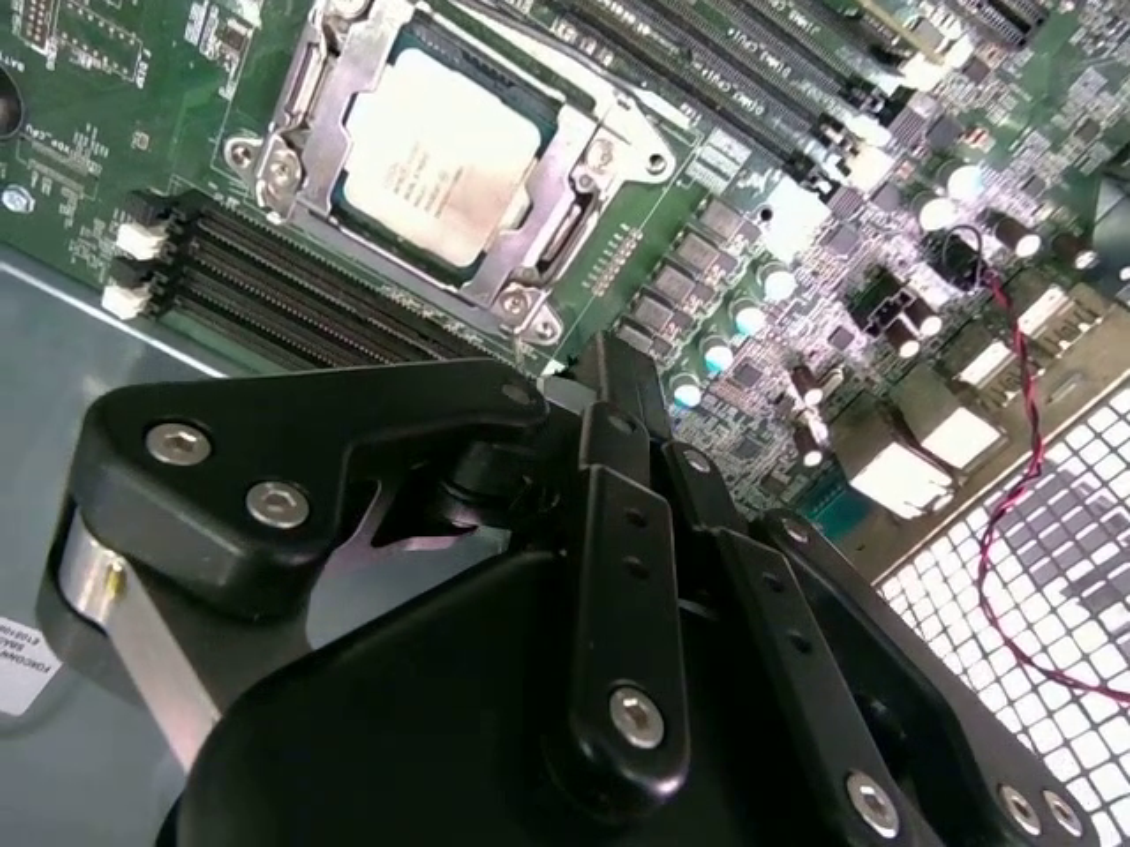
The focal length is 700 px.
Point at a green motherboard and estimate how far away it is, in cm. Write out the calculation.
Pixel: (751, 230)
Opposite edges: (43, 261), (1099, 261)
Apparent span = 1099 - 43 = 1056 px
Physical span ≈ 29.4 cm
Depth = focal length × physical span / apparent span = 700 × 29.4 / 1056 = 19.5 cm
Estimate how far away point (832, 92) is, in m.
0.166
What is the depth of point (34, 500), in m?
0.158
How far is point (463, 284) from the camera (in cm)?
19.5
